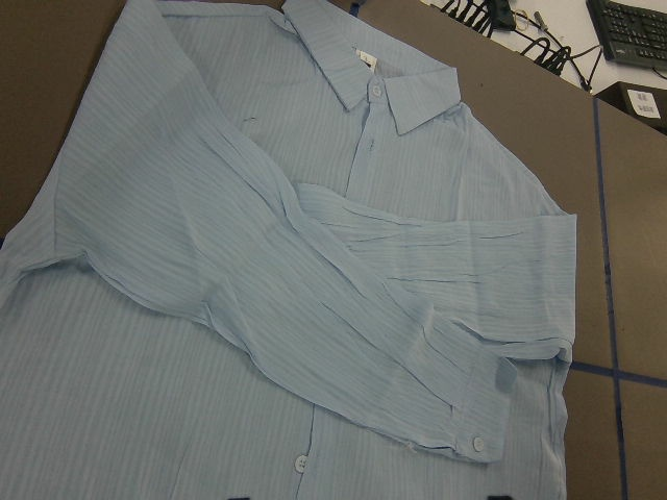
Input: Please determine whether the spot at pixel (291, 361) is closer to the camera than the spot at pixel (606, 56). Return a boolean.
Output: True
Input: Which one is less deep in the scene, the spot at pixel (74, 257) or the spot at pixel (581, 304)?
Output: spot at pixel (74, 257)
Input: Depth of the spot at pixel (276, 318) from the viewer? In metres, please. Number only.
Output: 0.397
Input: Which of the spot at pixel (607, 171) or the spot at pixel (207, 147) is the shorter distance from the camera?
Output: spot at pixel (207, 147)
